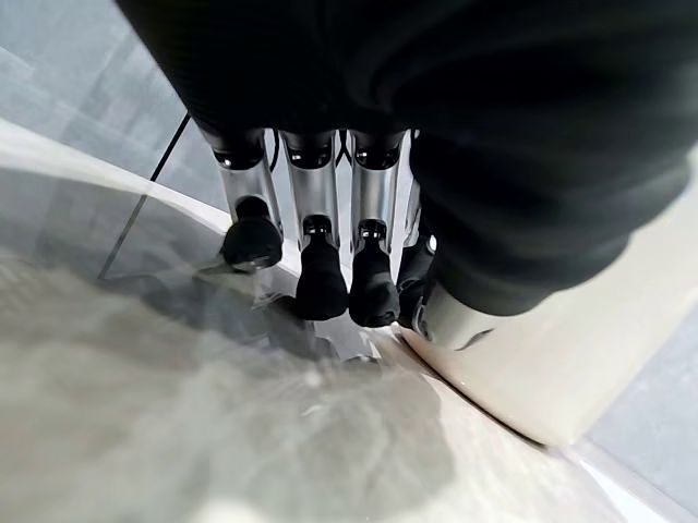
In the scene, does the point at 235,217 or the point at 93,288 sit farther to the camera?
the point at 235,217

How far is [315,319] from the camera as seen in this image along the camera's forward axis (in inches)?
5.02

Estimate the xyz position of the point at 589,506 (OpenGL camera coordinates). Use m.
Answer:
(0.074, -0.072, -0.108)

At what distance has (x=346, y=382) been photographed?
9.5 centimetres

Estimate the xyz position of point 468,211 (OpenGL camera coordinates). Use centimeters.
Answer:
(2.1, 1.3, -6.5)

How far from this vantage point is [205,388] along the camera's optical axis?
59 mm

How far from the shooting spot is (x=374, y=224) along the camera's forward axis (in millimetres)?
138

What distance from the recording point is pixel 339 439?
0.069 metres

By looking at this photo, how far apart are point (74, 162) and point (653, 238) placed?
0.225 meters

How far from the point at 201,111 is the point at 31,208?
5.1cm

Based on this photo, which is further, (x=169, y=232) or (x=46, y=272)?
(x=169, y=232)

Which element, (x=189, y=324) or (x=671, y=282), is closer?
(x=189, y=324)

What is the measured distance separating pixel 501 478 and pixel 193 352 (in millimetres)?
77

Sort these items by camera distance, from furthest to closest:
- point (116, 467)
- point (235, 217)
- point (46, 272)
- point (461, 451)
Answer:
point (235, 217) > point (461, 451) > point (46, 272) > point (116, 467)

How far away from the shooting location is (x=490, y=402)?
125 mm

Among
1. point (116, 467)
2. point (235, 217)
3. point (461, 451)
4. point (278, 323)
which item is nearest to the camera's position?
point (116, 467)

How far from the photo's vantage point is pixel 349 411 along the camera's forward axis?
0.082m

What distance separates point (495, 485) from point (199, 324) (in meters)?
0.078

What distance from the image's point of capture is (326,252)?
0.466 feet

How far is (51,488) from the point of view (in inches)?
1.29

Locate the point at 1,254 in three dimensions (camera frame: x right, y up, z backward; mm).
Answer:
(-64, 5, -61)

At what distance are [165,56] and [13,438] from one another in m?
0.067
